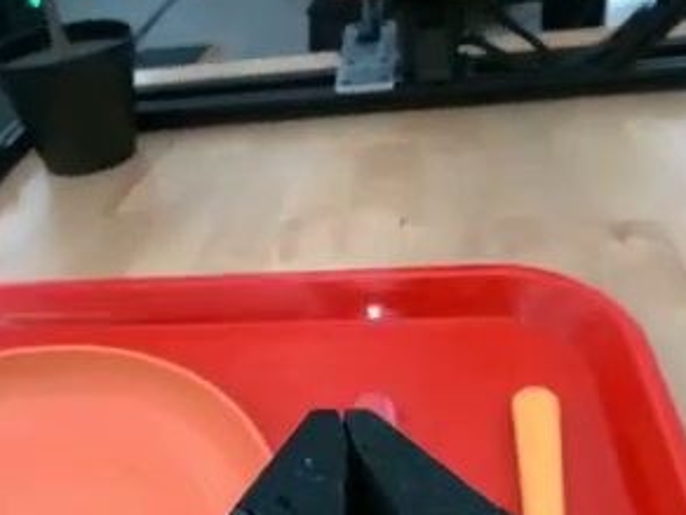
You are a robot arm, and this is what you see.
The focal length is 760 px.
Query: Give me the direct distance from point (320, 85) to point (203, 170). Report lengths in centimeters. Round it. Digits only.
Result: 16
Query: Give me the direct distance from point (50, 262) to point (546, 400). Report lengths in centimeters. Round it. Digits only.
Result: 34
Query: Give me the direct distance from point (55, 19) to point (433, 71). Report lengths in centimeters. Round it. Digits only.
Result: 31
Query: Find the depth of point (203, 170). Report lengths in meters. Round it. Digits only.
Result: 0.61
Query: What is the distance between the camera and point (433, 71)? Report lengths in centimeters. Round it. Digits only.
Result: 66
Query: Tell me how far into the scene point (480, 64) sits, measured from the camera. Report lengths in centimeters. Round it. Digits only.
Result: 68
